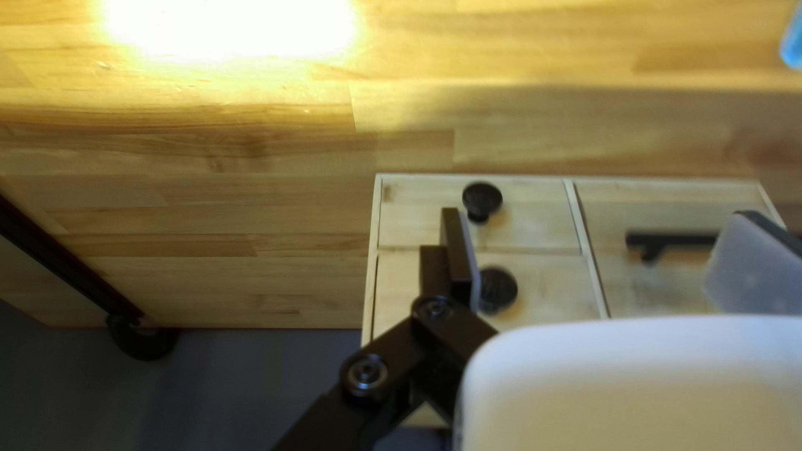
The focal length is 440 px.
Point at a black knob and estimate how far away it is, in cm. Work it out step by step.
Pixel: (483, 199)
Opposite edges: (466, 186), (493, 213)
Size in the image = sqrt((493 - 466)**2 + (213 - 186)**2) = 38 px
Real size ~ 3.0 cm
Depth = focal length * real size / size in the image = 440 * 3.0 / 38 = 34.7 cm
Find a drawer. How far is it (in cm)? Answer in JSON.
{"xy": [530, 226], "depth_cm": 32.6}
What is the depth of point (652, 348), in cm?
7.2
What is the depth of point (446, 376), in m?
0.106
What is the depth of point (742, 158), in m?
0.360
